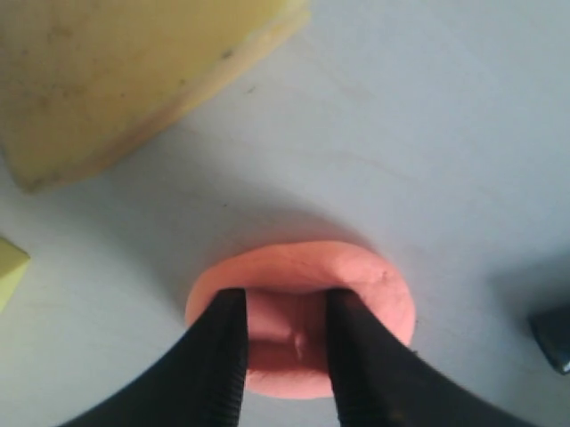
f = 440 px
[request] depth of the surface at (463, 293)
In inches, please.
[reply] 5 in.
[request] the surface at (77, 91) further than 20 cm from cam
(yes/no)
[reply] No.
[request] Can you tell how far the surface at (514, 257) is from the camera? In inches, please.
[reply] 5 in.
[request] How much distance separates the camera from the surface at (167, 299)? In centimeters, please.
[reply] 14 cm.
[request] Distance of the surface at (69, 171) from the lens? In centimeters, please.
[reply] 9 cm.
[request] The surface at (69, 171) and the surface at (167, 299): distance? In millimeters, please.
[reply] 58 mm.
